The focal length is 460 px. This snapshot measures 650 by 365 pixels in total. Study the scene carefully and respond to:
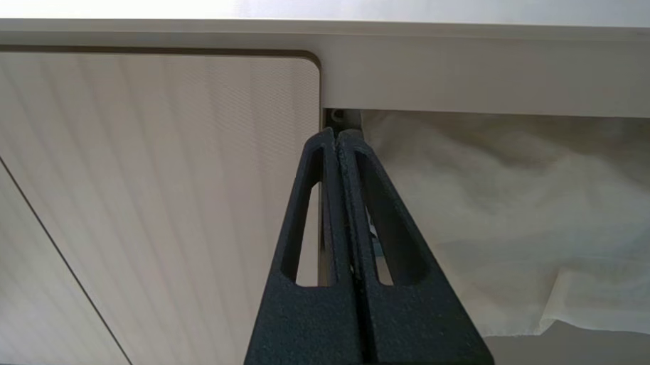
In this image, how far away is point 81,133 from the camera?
0.519 m

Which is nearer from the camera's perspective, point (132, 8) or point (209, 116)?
point (132, 8)

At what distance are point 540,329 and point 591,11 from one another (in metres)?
0.531

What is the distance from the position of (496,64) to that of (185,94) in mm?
314

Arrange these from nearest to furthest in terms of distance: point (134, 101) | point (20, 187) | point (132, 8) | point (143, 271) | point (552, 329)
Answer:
point (132, 8) < point (134, 101) < point (20, 187) < point (143, 271) < point (552, 329)

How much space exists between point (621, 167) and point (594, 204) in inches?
2.58

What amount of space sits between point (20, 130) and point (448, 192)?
23.61 inches

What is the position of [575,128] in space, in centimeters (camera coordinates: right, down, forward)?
(38.9, -8.6, 73.8)

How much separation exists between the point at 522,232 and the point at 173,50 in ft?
1.954

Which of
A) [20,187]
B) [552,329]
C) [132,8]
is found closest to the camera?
[132,8]

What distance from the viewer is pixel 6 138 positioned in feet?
1.745

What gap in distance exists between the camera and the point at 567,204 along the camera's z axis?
728 millimetres

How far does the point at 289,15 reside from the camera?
42.4 centimetres

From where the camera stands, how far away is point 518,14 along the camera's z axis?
43.4 cm

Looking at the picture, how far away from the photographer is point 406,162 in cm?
74.4

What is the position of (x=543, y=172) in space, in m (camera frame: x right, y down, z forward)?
(0.331, -0.016, 0.721)

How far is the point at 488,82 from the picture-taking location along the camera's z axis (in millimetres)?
467

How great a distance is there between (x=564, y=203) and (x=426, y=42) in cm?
42.8

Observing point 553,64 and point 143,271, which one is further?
point 143,271

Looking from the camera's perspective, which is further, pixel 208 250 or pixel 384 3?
pixel 208 250

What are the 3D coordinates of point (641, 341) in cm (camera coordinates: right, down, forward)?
(54.4, 27.4, 83.4)

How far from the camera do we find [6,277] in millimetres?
765

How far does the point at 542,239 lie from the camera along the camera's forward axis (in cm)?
76.0
